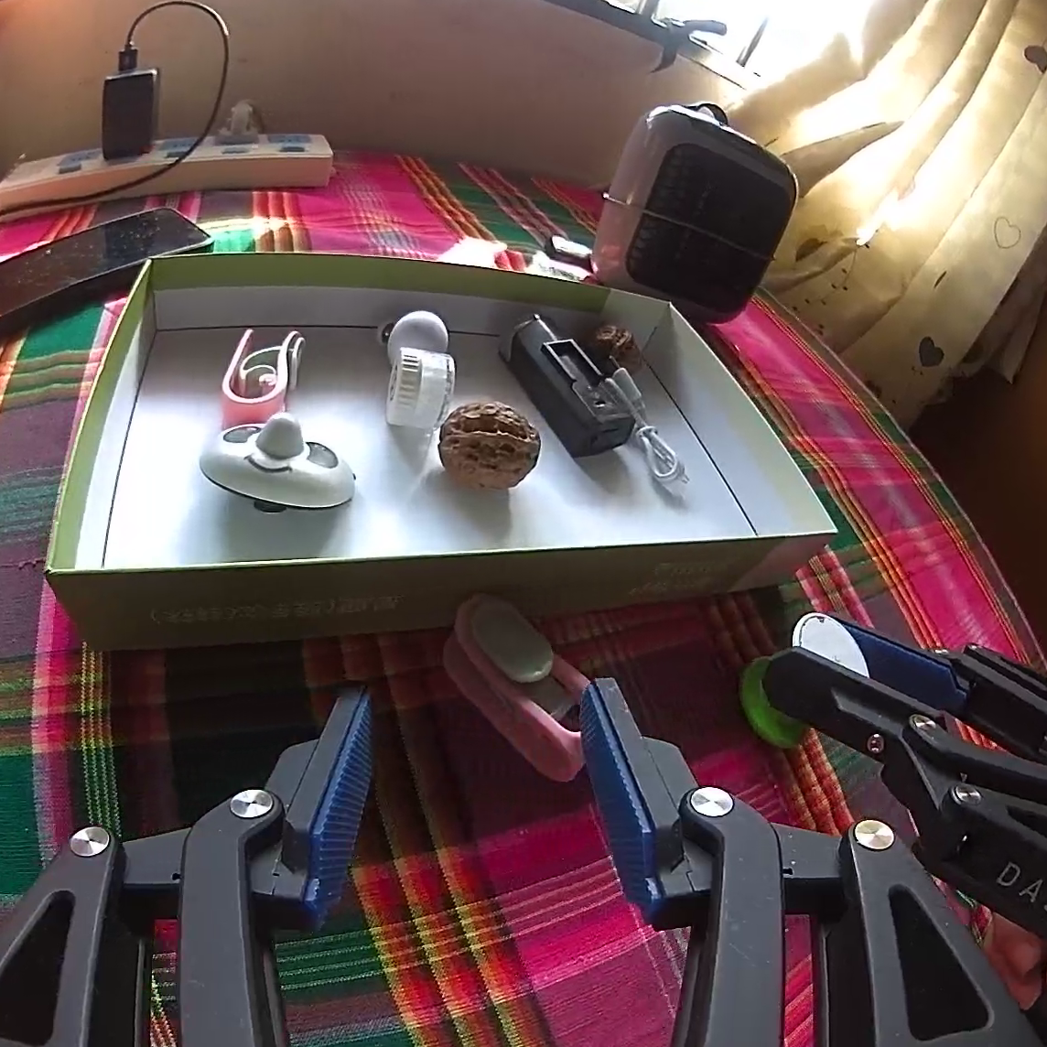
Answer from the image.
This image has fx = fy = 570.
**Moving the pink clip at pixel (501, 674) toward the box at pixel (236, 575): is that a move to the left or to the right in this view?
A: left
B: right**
A: left

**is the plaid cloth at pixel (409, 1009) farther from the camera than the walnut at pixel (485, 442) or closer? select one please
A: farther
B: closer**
B: closer

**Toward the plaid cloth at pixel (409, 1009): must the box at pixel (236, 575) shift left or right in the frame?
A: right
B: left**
A: right

